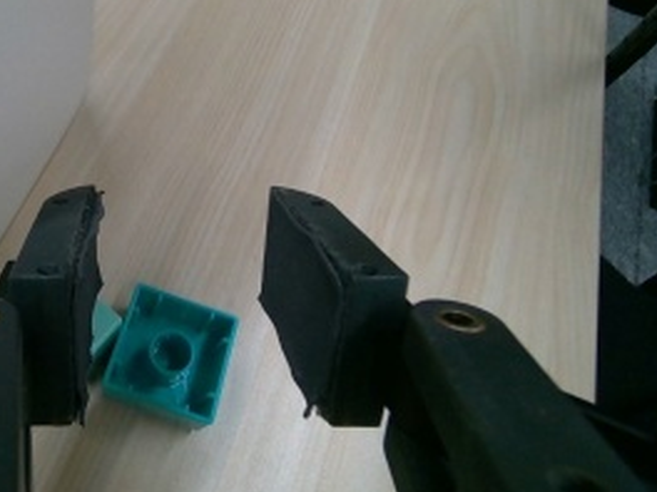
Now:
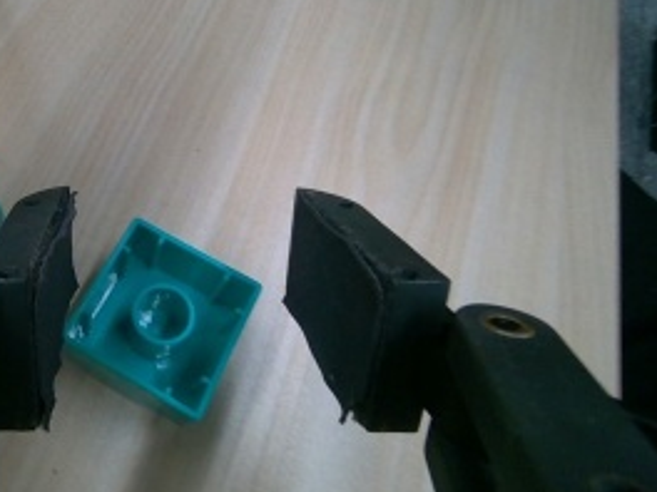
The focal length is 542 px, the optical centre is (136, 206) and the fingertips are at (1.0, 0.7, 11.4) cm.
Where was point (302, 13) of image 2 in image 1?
[339, 136]
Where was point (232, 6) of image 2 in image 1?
[282, 127]
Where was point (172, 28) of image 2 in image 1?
[233, 146]
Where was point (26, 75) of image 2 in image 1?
[114, 188]
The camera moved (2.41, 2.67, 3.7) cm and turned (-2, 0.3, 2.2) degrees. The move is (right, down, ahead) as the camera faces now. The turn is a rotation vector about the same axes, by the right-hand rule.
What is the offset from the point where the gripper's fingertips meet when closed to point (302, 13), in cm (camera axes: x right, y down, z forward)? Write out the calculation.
In image 1: (339, 136)
Lens distortion: small
Corrected for the turn = (339, 136) rotated by (2, -0.3, -2.2) degrees = (334, 109)
Disparity in y = 109 - 13 = 96 px
Pixels from centre = 109 - 206 = -97 px
Depth = (focal length × move down - pixels from centre × move ahead) / disparity = (542 × 2.67 - (-97) × 3.7) / 96 = (1447.14 - (-358.9)) / 96 = 1806.04 / 96 = 18.8 cm
Right of the camera = (x - centre x) × depth / focal length = (302 - 136) × 18.8 / 542 = 5.8 cm
Down from the camera = (y - centre y) × depth / focal length = (13 - 206) × 18.8 / 542 = -6.7 cm
From the fingertips = (right, down, depth) - fingertips = (5.8, -6.7, 18.8) - (1.0, 0.7, 11.4) = (4.8, -7.4, 7.4) cm
Between the fingers? no
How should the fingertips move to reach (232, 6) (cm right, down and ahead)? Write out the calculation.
In image 1: (282, 127)
Lens distortion: small
Corrected for the turn = (282, 127) rotated by (2, -0.3, -2.2) degrees = (276, 102)
Disparity in y = 102 - 6 = 96 px
Pixels from centre = 102 - 206 = -104 px
Depth = (focal length × move down - pixels from centre × move ahead) / disparity = (542 × 2.67 - (-104) × 3.7) / 96 = (1447.14 - (-384.8)) / 96 = 1831.94 / 96 = 19.1 cm
Right of the camera = (x - centre x) × depth / focal length = (232 - 136) × 19.1 / 542 = 3.4 cm
Down from the camera = (y - centre y) × depth / focal length = (6 - 206) × 19.1 / 542 = -7.0 cm
From the fingertips = (right, down, depth) - fingertips = (3.4, -7.0, 19.1) - (1.0, 0.7, 11.4) = (2.4, -7.7, 7.7) cm
Between the fingers? no
